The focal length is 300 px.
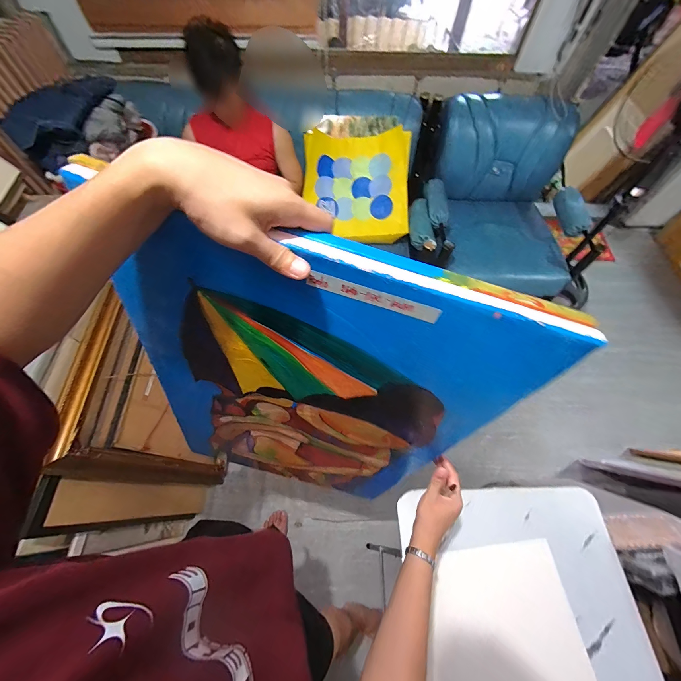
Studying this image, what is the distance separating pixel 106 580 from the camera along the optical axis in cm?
22.5

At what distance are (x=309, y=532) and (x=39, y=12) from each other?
2576 millimetres

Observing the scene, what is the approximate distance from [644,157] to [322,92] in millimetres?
2070

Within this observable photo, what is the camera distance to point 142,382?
94.8cm

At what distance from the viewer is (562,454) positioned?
140.1 cm

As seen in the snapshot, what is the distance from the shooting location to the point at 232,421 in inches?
22.85

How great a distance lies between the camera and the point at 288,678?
13.48 inches

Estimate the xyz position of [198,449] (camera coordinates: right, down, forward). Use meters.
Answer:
(-0.326, 0.250, 0.683)

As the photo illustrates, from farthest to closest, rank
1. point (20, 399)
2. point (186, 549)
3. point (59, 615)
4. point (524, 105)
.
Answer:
1. point (524, 105)
2. point (186, 549)
3. point (20, 399)
4. point (59, 615)

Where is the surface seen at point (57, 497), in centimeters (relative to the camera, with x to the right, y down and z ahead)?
(-66.8, 37.1, 70.1)

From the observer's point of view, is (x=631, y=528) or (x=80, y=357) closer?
(x=80, y=357)

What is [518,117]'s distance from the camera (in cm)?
132.4

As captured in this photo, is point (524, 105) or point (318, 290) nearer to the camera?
point (318, 290)

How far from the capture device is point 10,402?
228 mm

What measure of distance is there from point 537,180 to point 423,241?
0.744 m

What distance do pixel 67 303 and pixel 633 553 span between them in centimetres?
135.9

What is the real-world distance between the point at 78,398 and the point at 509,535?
3.598 ft

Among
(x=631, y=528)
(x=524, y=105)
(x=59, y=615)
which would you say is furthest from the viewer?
(x=524, y=105)

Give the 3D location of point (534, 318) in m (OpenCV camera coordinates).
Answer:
(0.172, -0.020, 0.264)

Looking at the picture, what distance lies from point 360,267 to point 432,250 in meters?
1.130

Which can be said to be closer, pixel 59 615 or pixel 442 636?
pixel 59 615

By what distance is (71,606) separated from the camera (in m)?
0.198

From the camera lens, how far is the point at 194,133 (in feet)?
3.999
